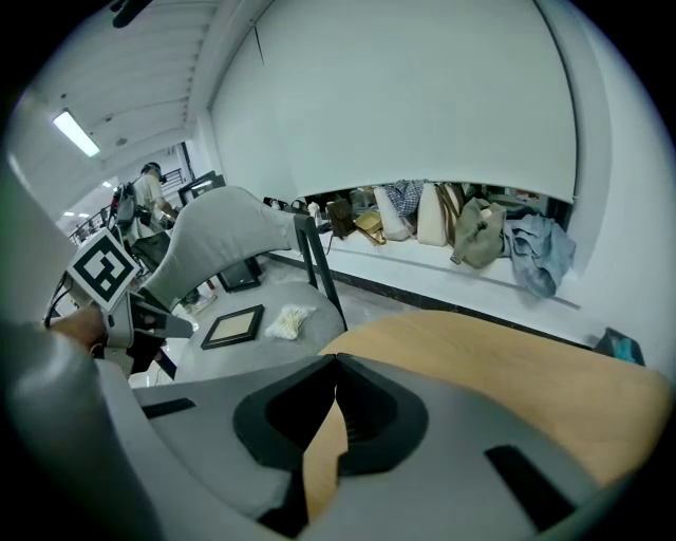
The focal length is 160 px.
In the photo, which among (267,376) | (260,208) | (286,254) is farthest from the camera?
(286,254)

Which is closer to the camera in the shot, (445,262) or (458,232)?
(458,232)

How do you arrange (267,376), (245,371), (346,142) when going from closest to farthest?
(267,376) → (245,371) → (346,142)

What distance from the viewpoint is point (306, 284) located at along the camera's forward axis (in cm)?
47.4

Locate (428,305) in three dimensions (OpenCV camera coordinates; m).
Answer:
(0.499, 0.176, 0.794)

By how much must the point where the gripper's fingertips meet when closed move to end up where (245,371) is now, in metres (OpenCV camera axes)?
(-0.159, 0.126, 0.137)

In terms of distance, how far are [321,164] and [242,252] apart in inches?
34.16

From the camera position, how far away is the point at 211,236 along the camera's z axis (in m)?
0.455

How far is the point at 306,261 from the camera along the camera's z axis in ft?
1.571

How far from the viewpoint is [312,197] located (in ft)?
4.157

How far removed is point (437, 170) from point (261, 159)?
1.631m

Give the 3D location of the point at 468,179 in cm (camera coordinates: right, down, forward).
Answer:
(58.4, -41.9, 52.9)

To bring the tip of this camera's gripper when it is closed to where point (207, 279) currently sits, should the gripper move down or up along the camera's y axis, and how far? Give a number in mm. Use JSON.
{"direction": "up", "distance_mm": 32}

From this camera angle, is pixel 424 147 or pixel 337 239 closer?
pixel 424 147

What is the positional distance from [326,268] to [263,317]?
196mm

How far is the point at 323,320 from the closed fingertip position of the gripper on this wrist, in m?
0.223

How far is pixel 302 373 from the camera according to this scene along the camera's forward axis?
0.250 ft

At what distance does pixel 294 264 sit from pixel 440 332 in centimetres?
147.3

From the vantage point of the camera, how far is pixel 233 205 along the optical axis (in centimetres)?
46.3

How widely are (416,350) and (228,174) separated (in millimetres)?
3098

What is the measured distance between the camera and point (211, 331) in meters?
0.348

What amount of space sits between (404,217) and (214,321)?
31.11 inches

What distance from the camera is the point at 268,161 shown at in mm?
1315

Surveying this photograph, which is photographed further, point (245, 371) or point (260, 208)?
point (260, 208)

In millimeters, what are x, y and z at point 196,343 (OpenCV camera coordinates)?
(-366, 185, 321)

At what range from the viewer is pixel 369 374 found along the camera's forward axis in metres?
0.076

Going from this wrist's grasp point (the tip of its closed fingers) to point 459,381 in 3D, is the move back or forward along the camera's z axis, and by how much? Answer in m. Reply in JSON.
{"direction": "forward", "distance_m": 0.050}
